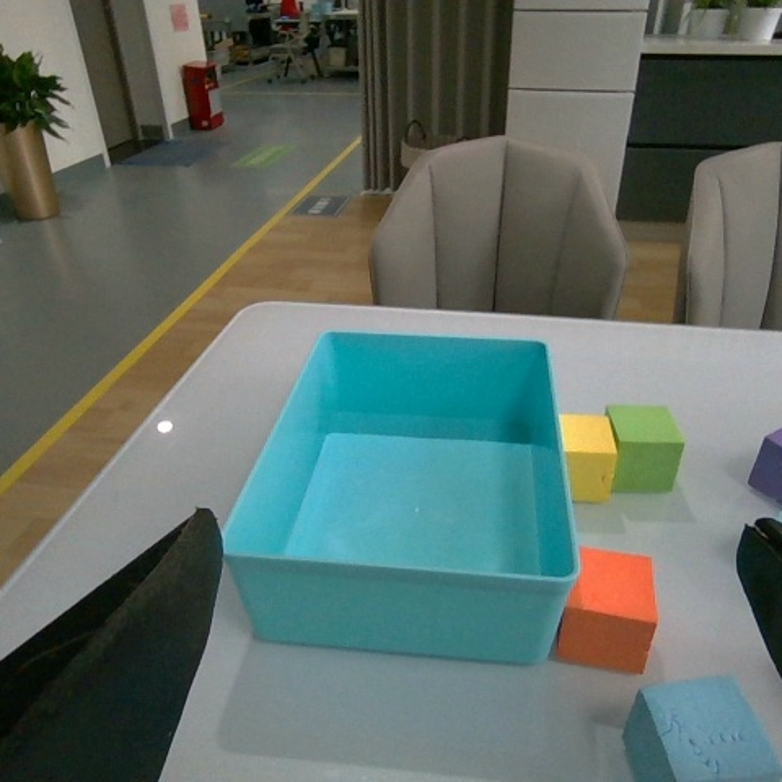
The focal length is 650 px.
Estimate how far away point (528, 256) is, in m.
1.020
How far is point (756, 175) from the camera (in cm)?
100.3
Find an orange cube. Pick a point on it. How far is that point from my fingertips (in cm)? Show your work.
Where the fingertips would meet: at (473, 536), depth ≈ 10.2 cm
Orange cube: at (611, 605), depth ≈ 43.6 cm
Ahead = object depth − fingertip depth = 43.6 − 10.2 = 33.4 cm
Right of the fingertips ≈ 12.2 cm
Down from the fingertips ≈ 11.7 cm
Total distance = √(ahead² + right² + down²) = √(33.4² + 12.2² + 11.7²) = 37.4 cm
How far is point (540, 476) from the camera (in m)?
0.603
